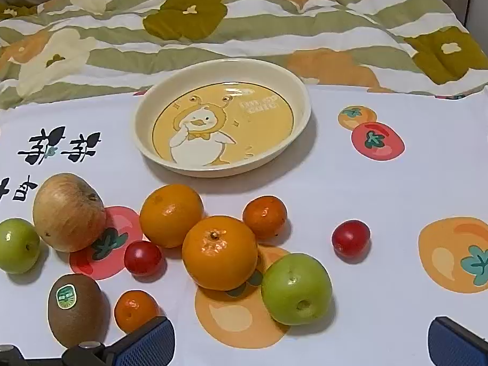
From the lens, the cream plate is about 440 millimeters away.
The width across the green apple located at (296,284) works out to 51 millimeters.
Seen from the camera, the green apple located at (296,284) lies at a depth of 278 millimeters.
